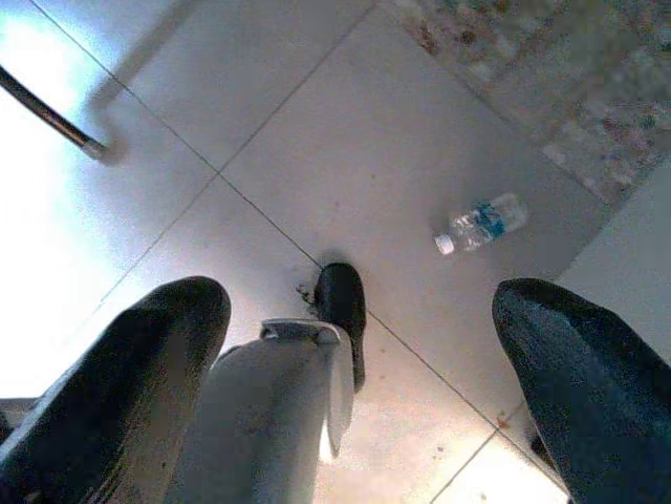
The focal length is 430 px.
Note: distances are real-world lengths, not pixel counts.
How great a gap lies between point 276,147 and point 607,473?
2.049 ft

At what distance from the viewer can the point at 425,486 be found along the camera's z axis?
25.85 inches

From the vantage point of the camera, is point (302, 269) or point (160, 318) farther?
point (302, 269)

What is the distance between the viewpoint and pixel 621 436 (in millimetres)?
62

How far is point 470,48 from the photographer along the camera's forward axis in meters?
0.647

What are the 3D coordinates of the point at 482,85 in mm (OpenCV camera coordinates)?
(226, -247, 647)

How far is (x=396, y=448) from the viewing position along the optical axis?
65.7cm

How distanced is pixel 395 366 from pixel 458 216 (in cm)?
24.9

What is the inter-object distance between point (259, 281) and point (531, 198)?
433 mm

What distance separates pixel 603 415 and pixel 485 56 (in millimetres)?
690

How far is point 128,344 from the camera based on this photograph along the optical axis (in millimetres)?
65

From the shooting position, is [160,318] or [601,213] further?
[601,213]

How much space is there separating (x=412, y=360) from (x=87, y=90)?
652 millimetres

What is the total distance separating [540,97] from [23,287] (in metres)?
0.851

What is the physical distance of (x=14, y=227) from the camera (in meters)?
0.654

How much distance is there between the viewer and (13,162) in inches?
25.39

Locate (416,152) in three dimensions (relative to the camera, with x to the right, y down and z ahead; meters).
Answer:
(0.124, -0.143, 0.645)

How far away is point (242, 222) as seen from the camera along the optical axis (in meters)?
0.649

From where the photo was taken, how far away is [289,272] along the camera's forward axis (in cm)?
65.5

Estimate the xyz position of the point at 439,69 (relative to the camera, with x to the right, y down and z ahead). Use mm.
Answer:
(159, -270, 646)

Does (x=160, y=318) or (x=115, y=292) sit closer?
(x=160, y=318)
